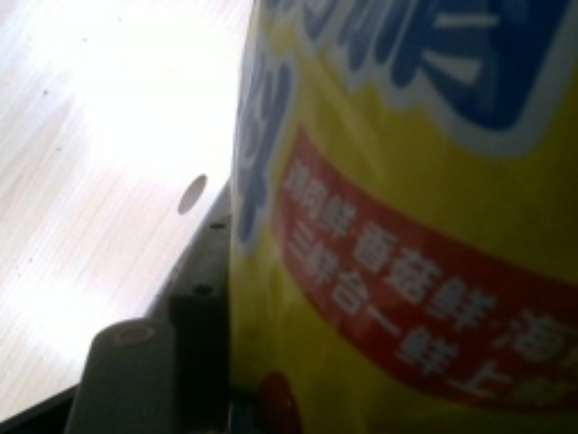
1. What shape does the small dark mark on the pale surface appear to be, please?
It appears to be an elongated oval.
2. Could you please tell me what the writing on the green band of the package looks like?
The band is actually red, and the writing on it is pale Chinese characters.
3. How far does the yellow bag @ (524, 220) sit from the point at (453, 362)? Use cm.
About 1.8cm
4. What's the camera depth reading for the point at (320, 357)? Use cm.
About 6.4cm
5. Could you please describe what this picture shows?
A yellow package with blue lettering and a red band of Chinese text fills the right side of this close-up, with dark gripper-like parts at the lower left and a brightly lit, pale wood-grain surface behind.
